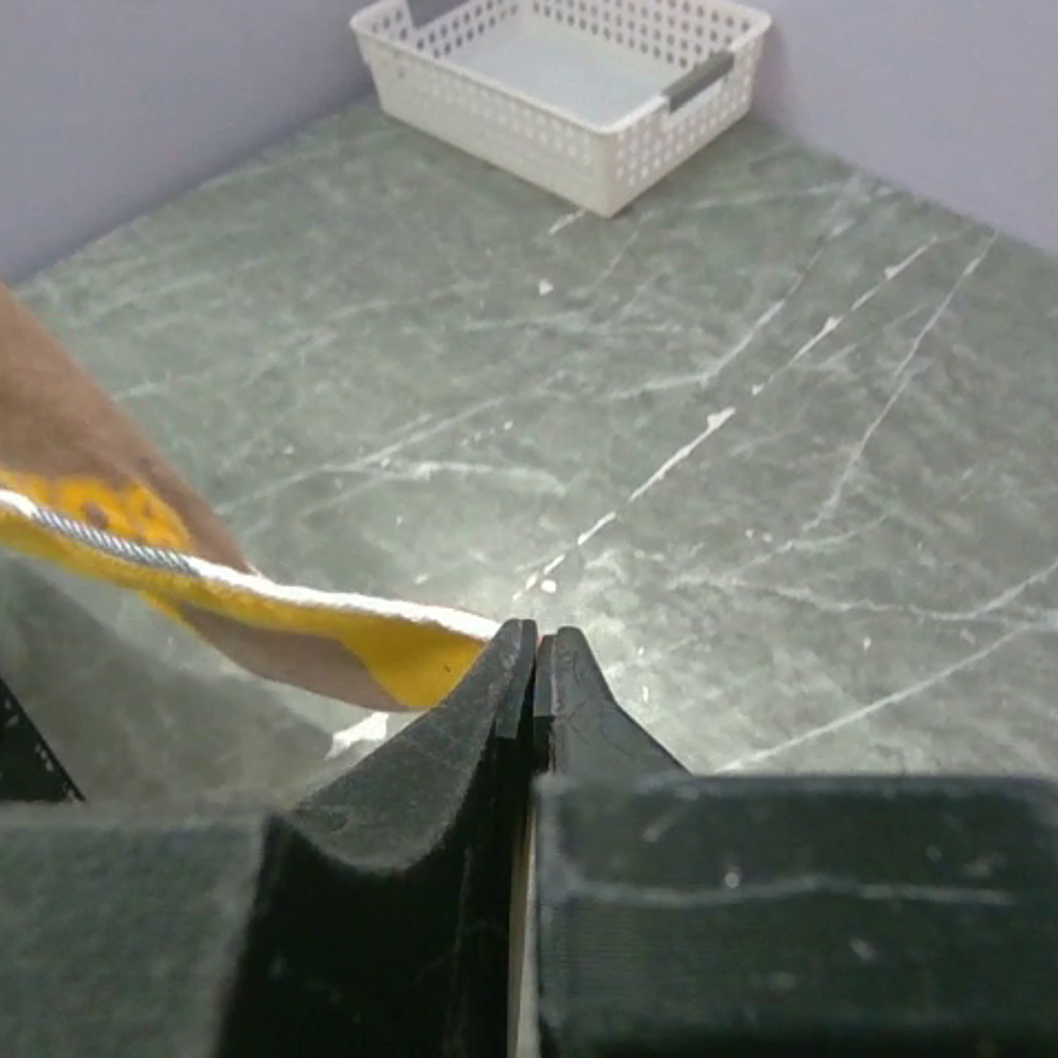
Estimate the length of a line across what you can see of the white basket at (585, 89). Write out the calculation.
True span ~ 31.4 cm
Edge pixels: (384, 108), (748, 108)
Span in pixels = 748 - 384 = 364 px
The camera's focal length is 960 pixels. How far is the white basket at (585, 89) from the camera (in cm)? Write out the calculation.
Distance = focal length * true span / span in pixels = 960 * 31.4 / 364 = 82.8 cm
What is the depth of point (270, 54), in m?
0.817
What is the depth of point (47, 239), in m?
0.766
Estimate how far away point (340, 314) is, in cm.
70.0
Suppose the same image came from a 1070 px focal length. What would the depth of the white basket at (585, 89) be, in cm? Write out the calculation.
Distance = focal length * true span / span in pixels = 1070 * 31.4 / 364 = 92.3 cm
